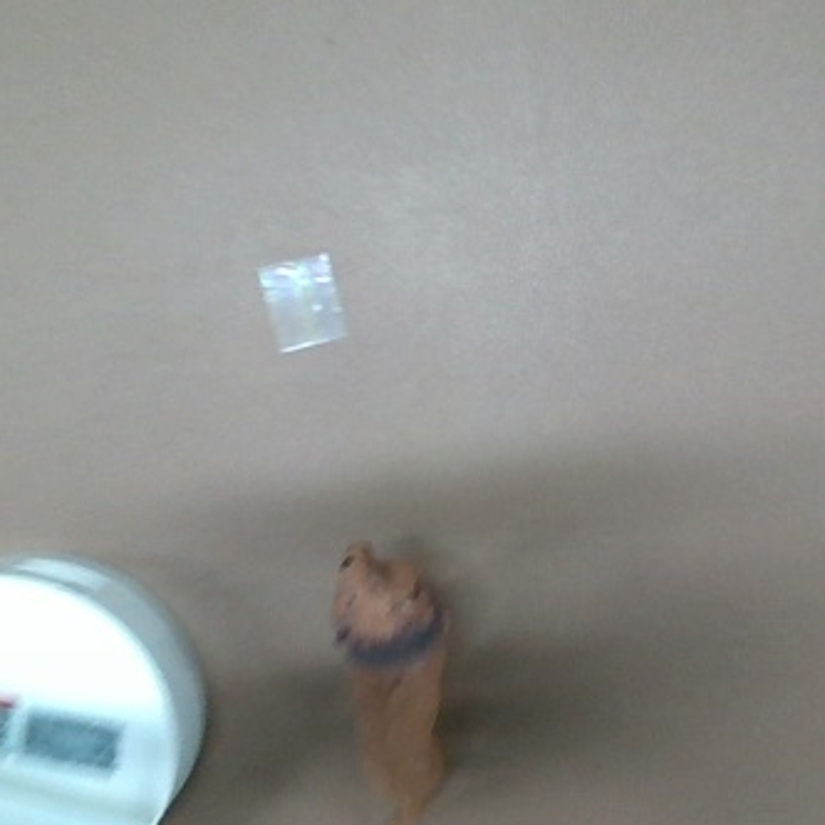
Input: Does the small pale tag appear to the left or to the right of the white round stand seen at [30, 724] in the frame?
(1) right (2) left
Output: 1
Input: Is the small pale tag less wide than 50 mm?
(1) Yes (2) No
Output: 1
Input: What vertical direction in the picture is the white round stand seen at [30, 724] from the small pale tag, up or down?
(1) down (2) up
Output: 1
